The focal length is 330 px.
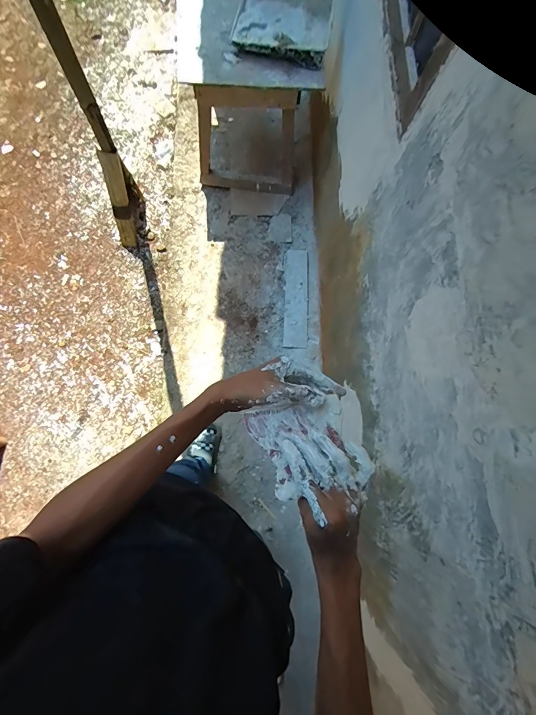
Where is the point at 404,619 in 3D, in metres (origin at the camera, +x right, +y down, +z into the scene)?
(0.320, 0.614, 0.791)

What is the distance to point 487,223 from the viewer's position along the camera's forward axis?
565mm

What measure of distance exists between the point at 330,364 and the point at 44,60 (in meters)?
2.352

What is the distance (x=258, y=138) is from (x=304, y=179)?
311mm

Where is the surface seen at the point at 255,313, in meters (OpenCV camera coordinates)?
(-0.062, -0.208, 1.575)

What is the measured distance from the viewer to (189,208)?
1.666m

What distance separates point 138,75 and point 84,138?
22.56 inches

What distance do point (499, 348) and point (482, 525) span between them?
0.292 meters

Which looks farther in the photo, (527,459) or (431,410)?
(431,410)

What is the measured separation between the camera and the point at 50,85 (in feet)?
5.794

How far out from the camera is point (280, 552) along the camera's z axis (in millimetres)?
1321

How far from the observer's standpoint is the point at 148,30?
2.003 metres

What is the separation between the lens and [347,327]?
1.171m

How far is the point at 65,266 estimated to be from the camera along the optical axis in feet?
5.177

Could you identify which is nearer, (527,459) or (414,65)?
(527,459)

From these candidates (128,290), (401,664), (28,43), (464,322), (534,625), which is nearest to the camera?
(534,625)

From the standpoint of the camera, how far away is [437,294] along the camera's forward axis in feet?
2.268

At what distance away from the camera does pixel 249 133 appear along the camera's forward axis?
67.79 inches

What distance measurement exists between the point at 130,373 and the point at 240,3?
1518 mm

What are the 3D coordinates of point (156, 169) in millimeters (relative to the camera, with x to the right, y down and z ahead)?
(-599, -999, 1760)

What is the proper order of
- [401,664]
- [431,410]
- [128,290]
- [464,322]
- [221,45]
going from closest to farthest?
[464,322] → [431,410] → [401,664] → [221,45] → [128,290]

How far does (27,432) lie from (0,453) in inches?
5.20

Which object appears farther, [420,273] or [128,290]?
[128,290]
